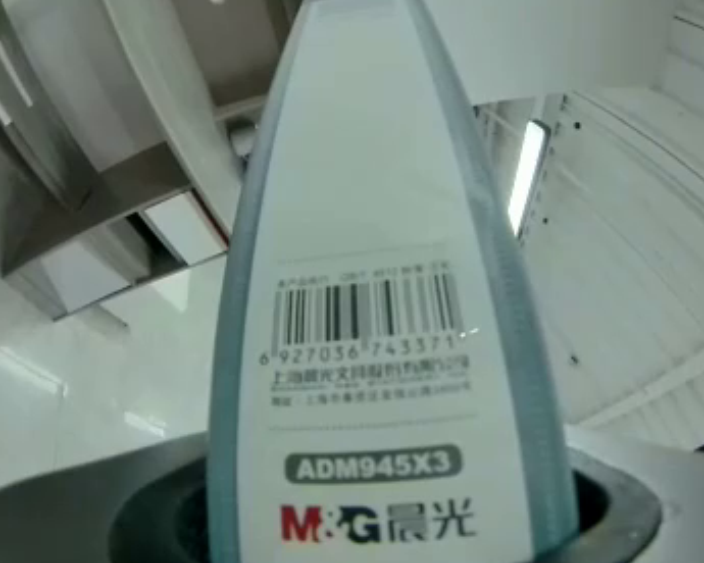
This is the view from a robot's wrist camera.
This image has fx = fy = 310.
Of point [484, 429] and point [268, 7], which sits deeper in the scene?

Point [268, 7].

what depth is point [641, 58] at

939 mm.

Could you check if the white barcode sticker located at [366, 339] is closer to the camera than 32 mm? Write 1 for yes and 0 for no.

0

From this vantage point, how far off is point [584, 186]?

1959 mm.

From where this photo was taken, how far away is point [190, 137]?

632 mm.

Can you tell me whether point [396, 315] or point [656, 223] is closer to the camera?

Point [396, 315].

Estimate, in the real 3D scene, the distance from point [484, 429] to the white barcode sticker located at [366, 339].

32 mm.

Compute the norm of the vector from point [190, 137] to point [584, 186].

2607 mm.

